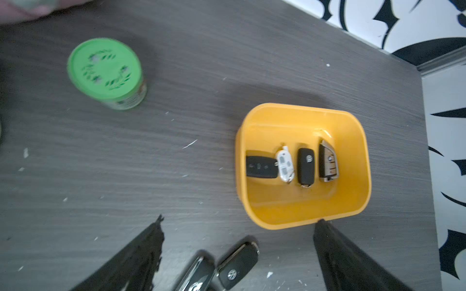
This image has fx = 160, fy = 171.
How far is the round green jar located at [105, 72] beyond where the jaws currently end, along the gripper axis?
13.7 cm
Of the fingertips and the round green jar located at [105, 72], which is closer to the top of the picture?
the round green jar located at [105, 72]
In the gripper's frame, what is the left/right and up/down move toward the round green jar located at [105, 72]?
left by 15.0 cm / up by 6.9 cm
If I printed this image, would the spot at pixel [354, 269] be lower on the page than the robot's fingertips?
yes
